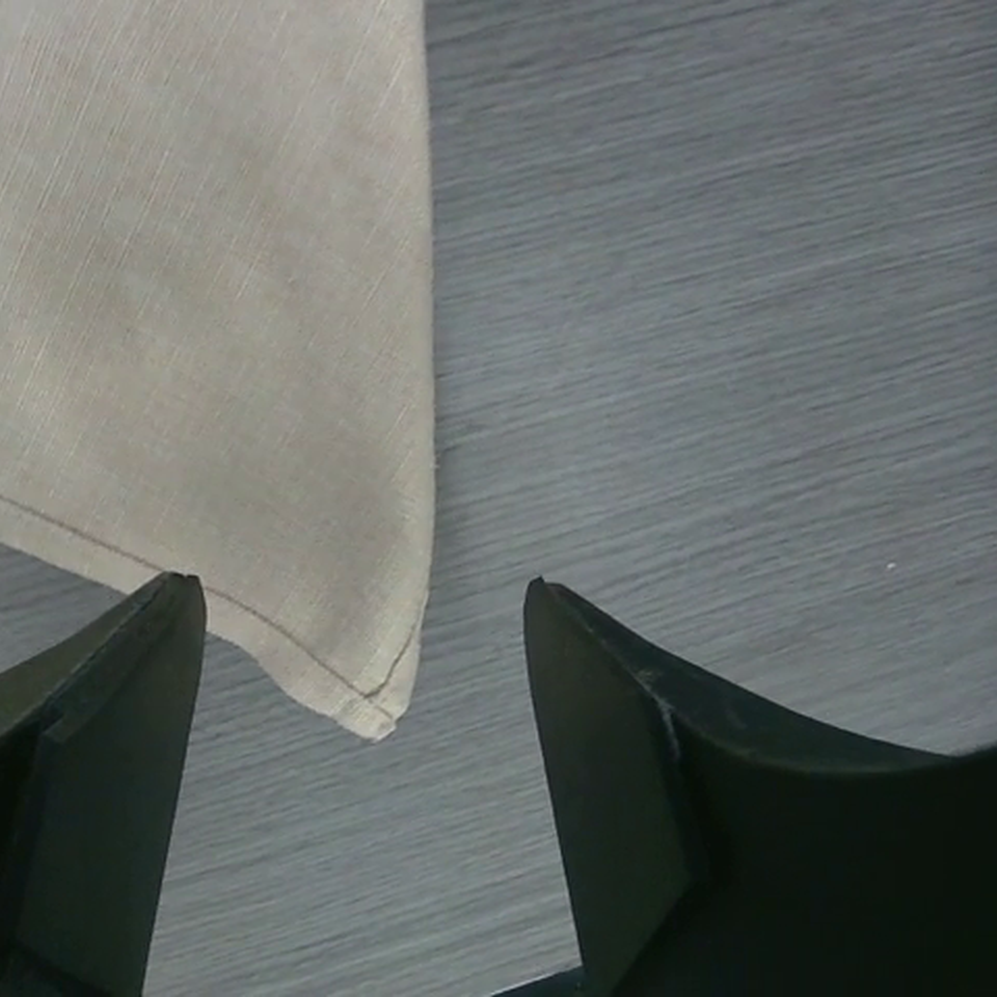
Is it a move to the right to line the TCP up with the cloth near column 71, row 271? (Y/N)
N

Guess how far the cloth is from the lens. Reply in plain English.
The cloth lies at roughly 180 millimeters from the camera.

